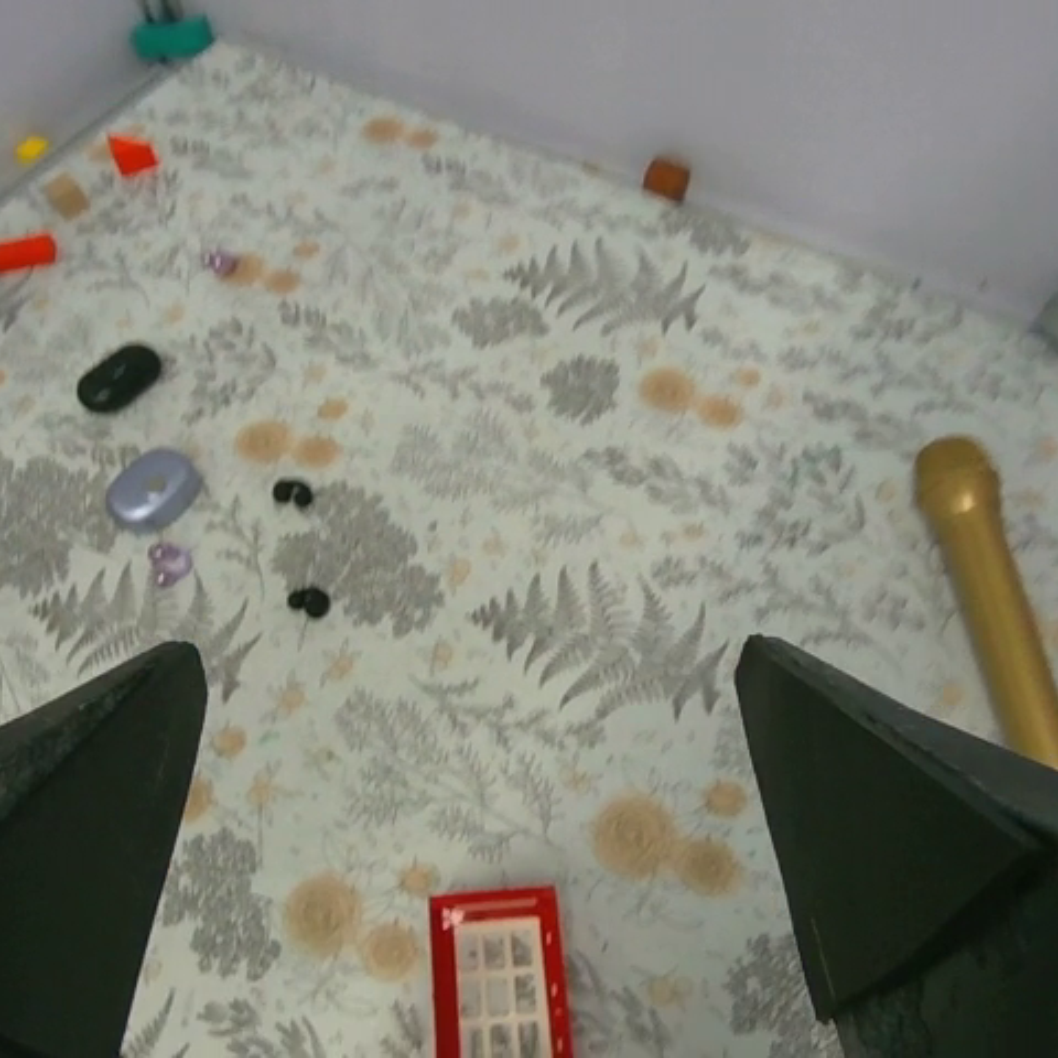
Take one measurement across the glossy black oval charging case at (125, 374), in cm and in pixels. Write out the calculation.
Physical size ≈ 6.2 cm
Opposite edges: (85, 404), (154, 353)
Size in the image = √((154 − 85)² + (404 − 353)²) = 86 px
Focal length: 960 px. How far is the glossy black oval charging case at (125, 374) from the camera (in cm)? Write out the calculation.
Distance = focal length × physical size ÷ size in the image = 960 × 6.2 ÷ 86 = 69.2 cm
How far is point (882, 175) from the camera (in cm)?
68.5
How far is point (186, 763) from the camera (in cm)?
14.1
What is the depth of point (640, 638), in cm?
57.9
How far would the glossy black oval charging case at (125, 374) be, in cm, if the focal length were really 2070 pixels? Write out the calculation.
Distance = focal length × physical size ÷ size in the image = 2070 × 6.2 ÷ 86 = 149.2 cm
